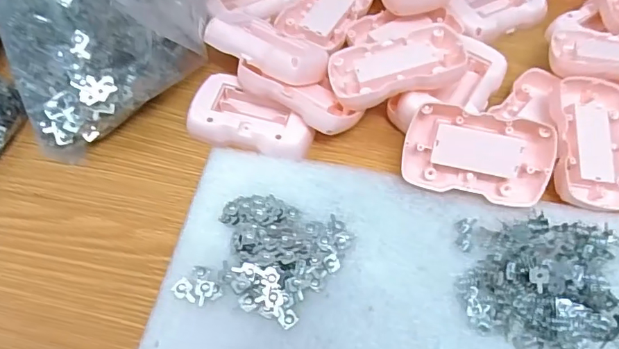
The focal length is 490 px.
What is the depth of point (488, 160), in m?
0.306
